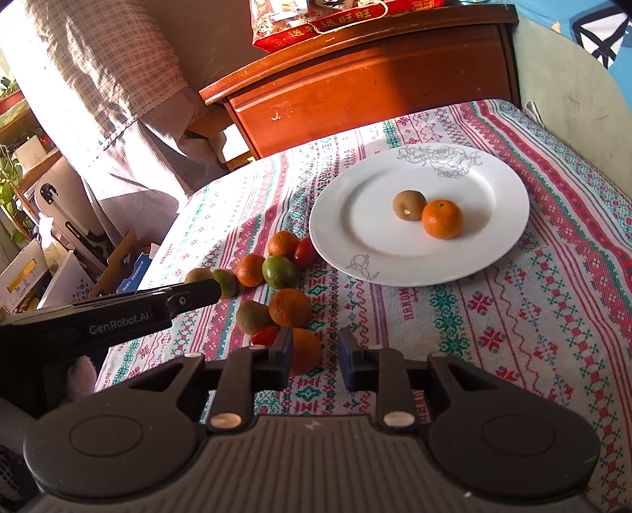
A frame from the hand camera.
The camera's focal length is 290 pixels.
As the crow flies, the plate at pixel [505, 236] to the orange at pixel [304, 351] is 16.5 cm.
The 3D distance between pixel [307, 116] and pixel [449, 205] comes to 30.1 cm.
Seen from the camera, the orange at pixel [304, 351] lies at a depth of 17.5 cm.
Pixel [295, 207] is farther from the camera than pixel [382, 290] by 12.4 cm.
